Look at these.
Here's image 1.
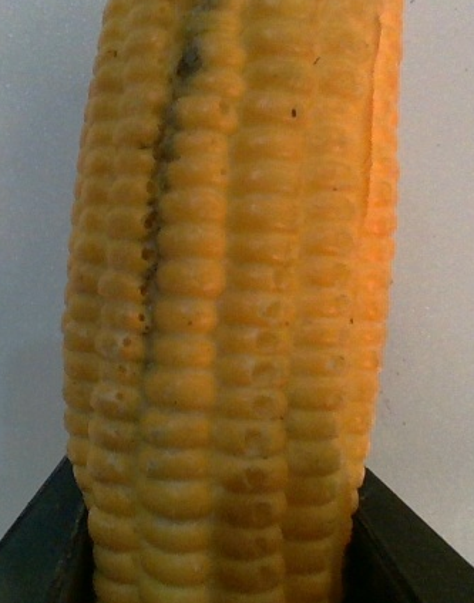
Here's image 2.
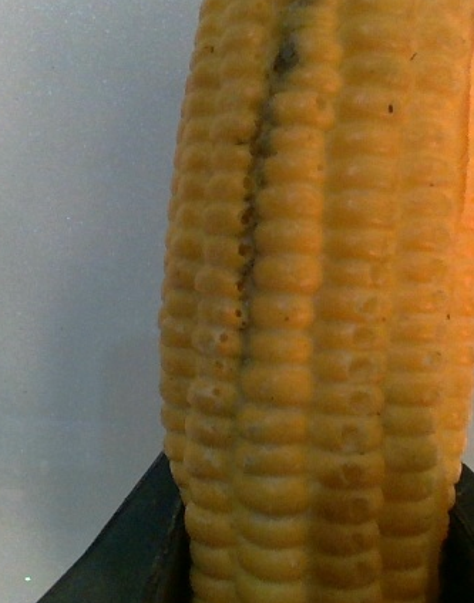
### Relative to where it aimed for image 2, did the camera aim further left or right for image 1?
right

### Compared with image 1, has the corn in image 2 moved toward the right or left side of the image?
right

